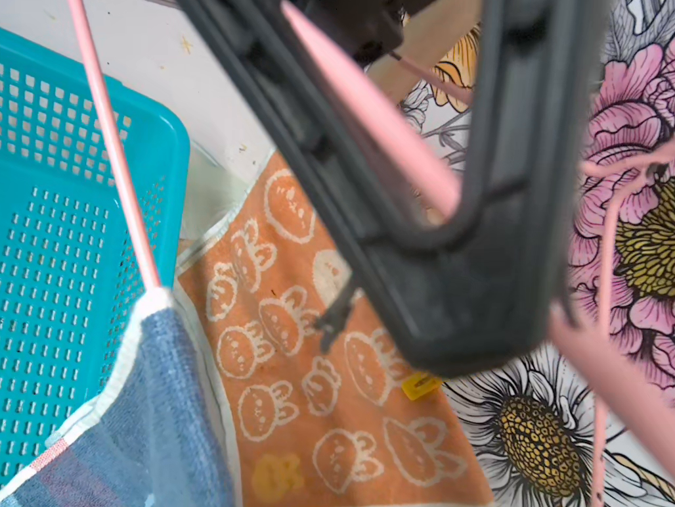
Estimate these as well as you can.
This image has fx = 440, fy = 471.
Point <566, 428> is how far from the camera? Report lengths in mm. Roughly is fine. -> Its depth is about 466 mm.
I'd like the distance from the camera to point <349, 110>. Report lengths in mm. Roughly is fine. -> Roughly 64 mm from the viewpoint.
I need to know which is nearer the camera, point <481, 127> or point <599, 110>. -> Point <481, 127>, I think.
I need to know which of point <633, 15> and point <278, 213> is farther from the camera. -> Looks like point <633, 15>.
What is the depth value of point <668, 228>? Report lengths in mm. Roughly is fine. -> Its depth is about 415 mm.
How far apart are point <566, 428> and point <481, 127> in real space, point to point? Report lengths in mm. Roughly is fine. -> Somewhere around 503 mm.
